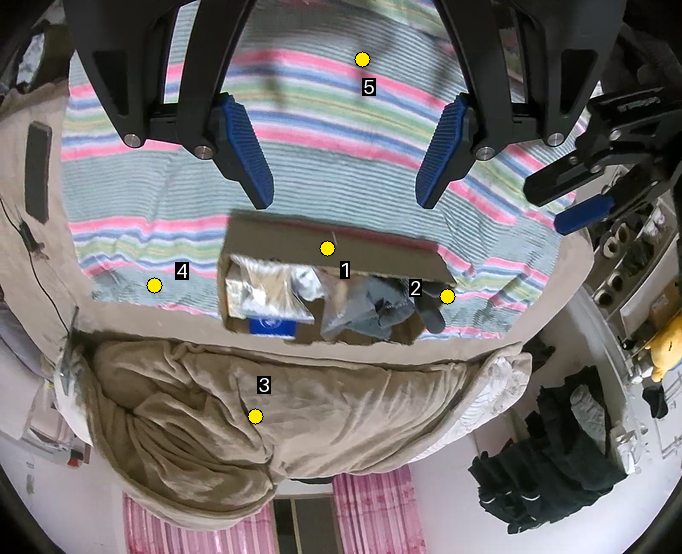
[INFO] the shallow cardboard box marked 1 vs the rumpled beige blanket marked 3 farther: the rumpled beige blanket
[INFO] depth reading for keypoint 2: 29.8 cm
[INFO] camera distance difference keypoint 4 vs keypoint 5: 12.3 cm
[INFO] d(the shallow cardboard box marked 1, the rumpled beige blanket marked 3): 39.2 cm
